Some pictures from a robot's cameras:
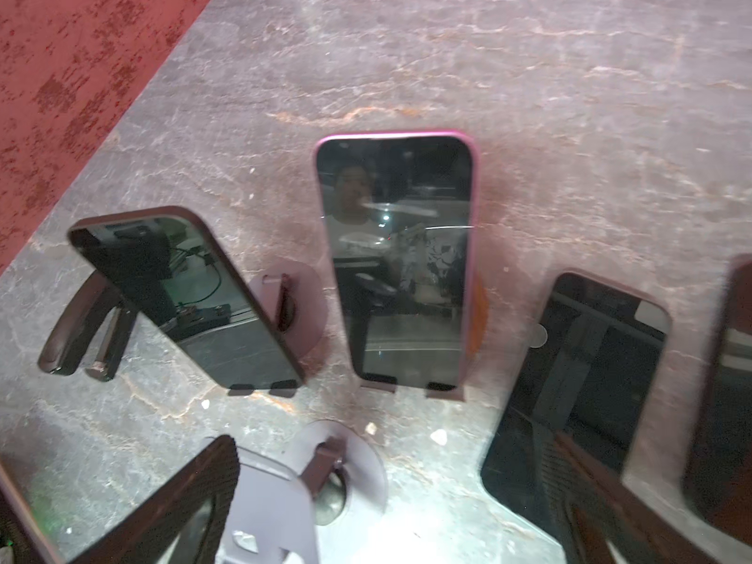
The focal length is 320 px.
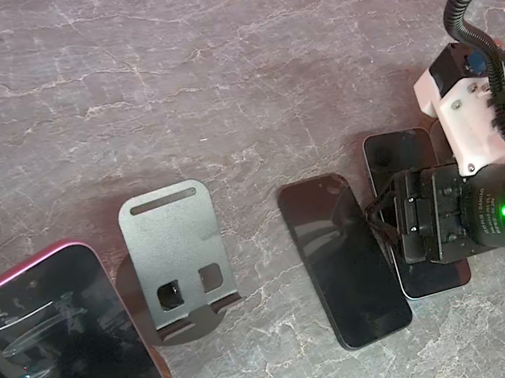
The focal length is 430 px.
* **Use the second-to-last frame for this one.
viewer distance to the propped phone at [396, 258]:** 16 cm
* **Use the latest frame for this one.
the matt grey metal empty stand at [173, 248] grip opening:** 6 cm
